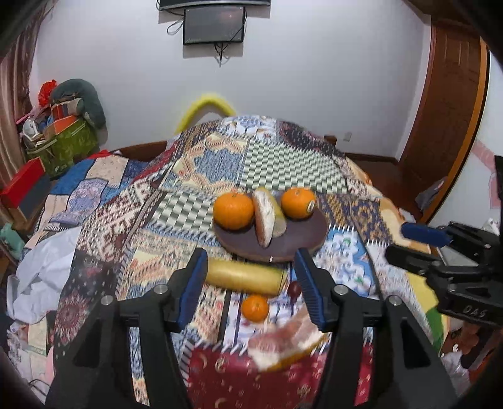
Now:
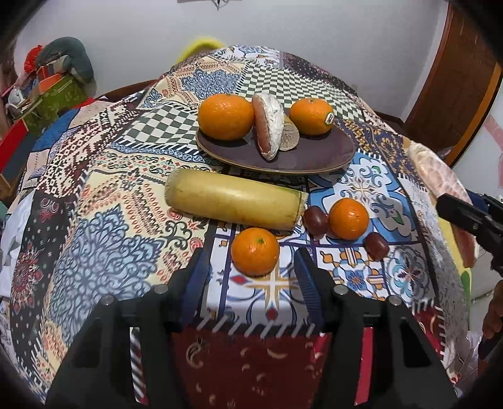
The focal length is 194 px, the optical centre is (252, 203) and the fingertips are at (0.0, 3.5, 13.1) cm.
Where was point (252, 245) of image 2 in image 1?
[253, 306]
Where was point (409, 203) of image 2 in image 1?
[371, 265]
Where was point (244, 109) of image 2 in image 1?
[246, 209]
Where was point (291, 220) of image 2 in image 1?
[277, 291]
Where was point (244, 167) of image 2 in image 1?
[248, 256]
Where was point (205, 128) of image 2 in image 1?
[219, 221]
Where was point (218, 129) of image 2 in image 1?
[228, 223]
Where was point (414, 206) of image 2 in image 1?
[376, 267]
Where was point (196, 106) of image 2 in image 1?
[208, 190]
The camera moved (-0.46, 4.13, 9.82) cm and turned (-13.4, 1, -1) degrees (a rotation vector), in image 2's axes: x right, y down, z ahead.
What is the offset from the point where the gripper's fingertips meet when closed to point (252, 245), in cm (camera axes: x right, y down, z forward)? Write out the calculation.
Match in image 1: (253, 306)
Lens distortion: too large to triangulate
Depth: about 12.2 cm
Right of the camera = (x - centre x) * depth / focal length = (252 - 252) * 12.2 / 194 = 0.0 cm
Down from the camera = (y - centre y) * depth / focal length = (245 - 203) * 12.2 / 194 = 2.6 cm
From the fingertips = (right, down, depth) - fingertips = (0.0, 2.6, 12.2) - (0.0, 3.5, 13.1) = (0.0, -0.9, -0.9) cm
If I closed now, would that point be between the fingertips? yes
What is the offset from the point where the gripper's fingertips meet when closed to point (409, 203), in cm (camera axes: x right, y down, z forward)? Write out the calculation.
Match in image 1: (371, 265)
Lens distortion: too large to triangulate
Depth: about 17.7 cm
Right of the camera: about 19.0 cm
Down from the camera: about 0.0 cm
From the fingertips = (right, down, depth) - fingertips = (19.0, 0.0, 17.7) - (0.0, 3.5, 13.1) = (19.0, -3.5, 4.6) cm
If I closed now, would that point be between the fingertips? no
